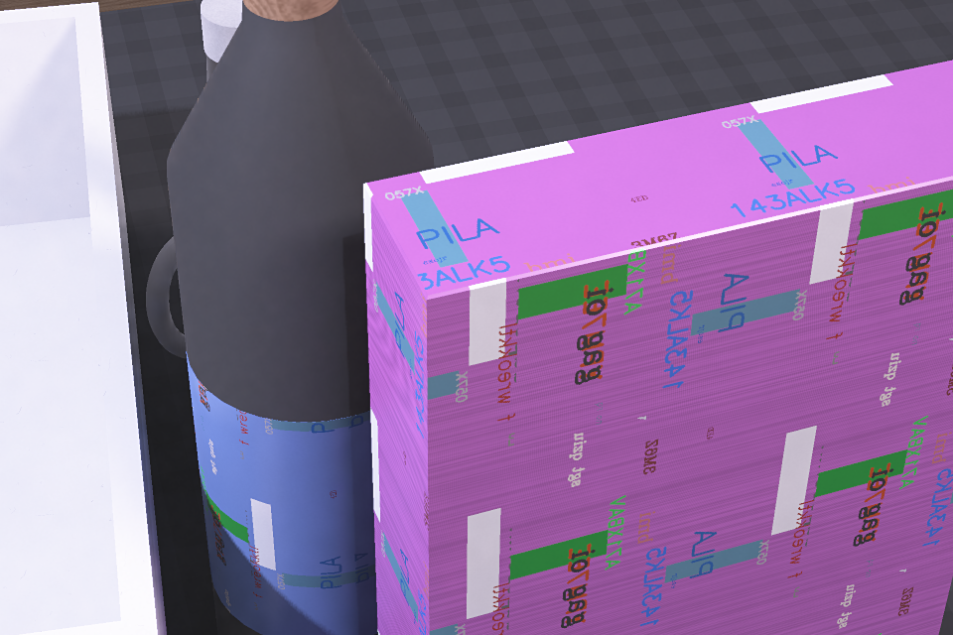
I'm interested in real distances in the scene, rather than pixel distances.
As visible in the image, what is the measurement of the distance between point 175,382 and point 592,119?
0.295 meters

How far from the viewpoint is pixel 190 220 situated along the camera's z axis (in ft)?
2.106

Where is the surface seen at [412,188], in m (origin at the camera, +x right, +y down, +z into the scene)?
(-0.019, -0.038, 0.585)

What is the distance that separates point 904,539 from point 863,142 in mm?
163

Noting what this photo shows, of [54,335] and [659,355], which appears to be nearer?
[659,355]

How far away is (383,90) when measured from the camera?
64.0 cm

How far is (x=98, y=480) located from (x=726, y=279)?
380 mm

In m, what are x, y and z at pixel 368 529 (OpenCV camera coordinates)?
(-0.039, 0.076, 0.719)

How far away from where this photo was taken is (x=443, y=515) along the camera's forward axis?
604 mm

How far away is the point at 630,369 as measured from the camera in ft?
1.948

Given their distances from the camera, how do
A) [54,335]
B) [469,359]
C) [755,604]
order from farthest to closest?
[54,335] → [755,604] → [469,359]

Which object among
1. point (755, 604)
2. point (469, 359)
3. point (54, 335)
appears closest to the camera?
point (469, 359)

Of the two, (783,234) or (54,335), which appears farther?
(54,335)

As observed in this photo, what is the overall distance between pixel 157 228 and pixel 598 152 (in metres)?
0.456

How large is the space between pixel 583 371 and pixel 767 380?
67 millimetres

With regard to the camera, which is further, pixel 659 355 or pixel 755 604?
pixel 755 604

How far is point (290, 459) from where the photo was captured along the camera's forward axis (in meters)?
0.689

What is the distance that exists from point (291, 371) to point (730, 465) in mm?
147

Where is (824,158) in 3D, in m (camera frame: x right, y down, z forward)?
(0.104, -0.048, 0.599)

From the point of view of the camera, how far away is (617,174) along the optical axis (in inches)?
23.29

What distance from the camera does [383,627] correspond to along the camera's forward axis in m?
0.705

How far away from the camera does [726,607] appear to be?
0.685 metres

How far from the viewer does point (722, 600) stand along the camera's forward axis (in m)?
0.681
